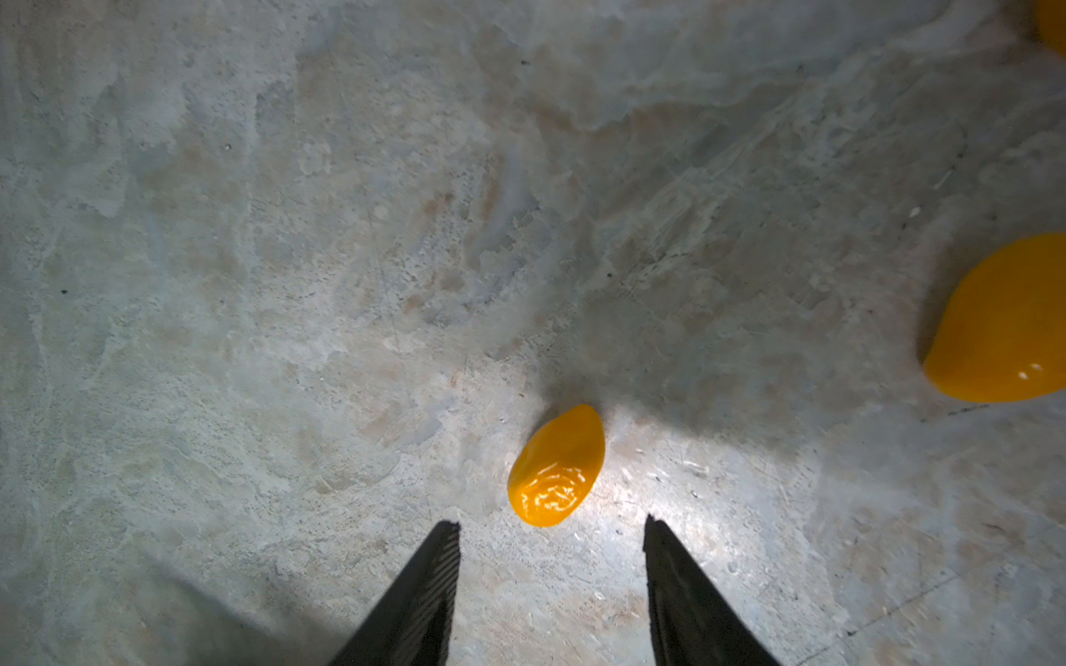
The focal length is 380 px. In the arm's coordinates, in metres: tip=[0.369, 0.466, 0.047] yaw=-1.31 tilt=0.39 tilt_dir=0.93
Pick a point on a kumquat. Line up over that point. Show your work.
Kumquat: at (557, 467)
Going straight down, the gripper lands at: (559, 499)
Offset right in the image ≈ -0.001 m
Offset up in the image ≈ 0.009 m
Image right, in the arm's axes = (cos(yaw), sin(yaw)) = (cos(-1.31), sin(-1.31)) = (0.258, -0.966)
Image up, in the arm's axes = (-sin(yaw), cos(yaw)) = (0.966, 0.258)
Move = offset right × image right + offset up × image up = -0.001 × (0.258, -0.966) + 0.009 × (0.966, 0.258) = (0.008, 0.003) m
New position = tip + move = (0.369, 0.466) + (0.008, 0.003) = (0.377, 0.469) m
Distance to move = √(0.008² + 0.003²) = 0.009 m
Lined up before the move (within 0.02 m)? 0.009 < 0.02, so yes
